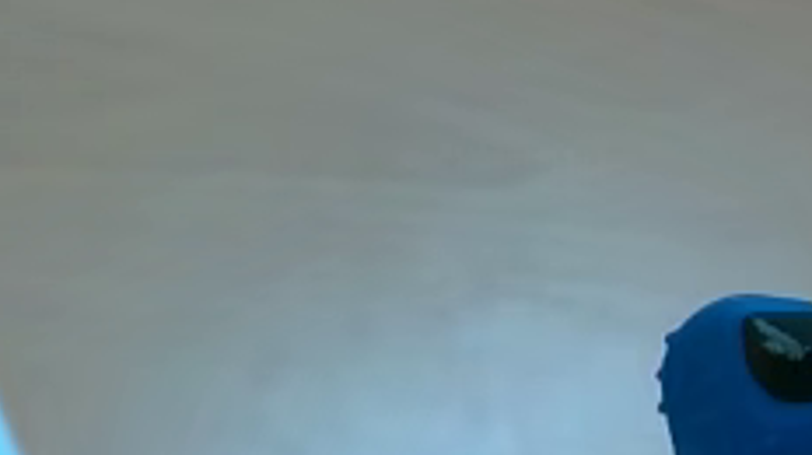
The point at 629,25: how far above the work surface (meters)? 0.000 m
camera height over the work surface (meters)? 0.263 m
